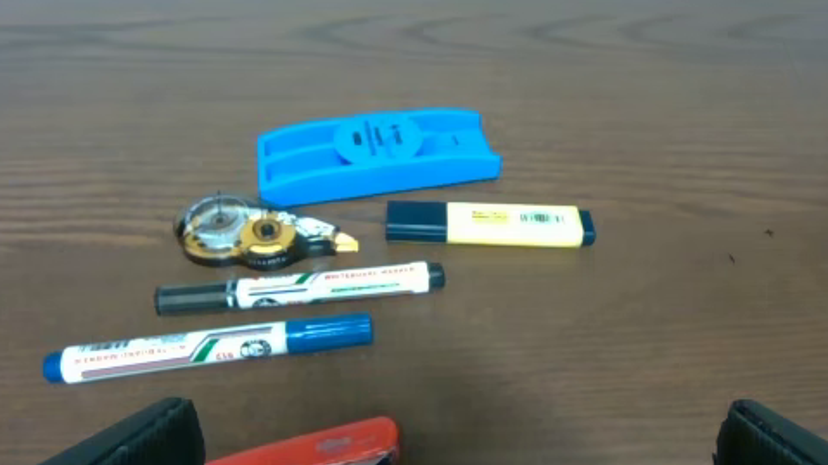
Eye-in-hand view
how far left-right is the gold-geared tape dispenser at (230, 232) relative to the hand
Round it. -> Left by 5 inches.
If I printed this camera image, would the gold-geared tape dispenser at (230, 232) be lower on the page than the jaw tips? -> No.
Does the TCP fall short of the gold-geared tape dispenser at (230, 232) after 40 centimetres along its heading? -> No.
